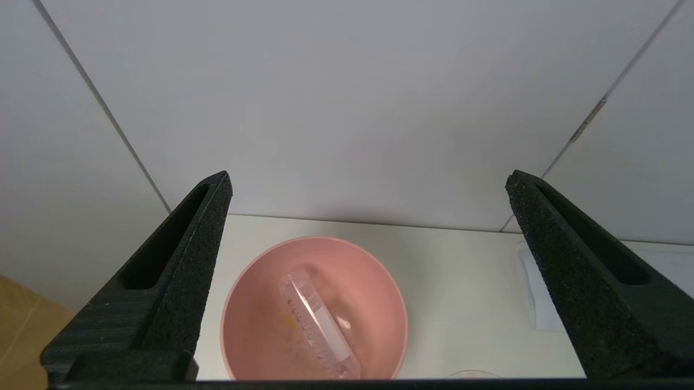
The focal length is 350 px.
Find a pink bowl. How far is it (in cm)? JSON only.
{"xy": [368, 292], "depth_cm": 33.3}
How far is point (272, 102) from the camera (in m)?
0.281
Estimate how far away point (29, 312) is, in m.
1.077
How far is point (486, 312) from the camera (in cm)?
36.7
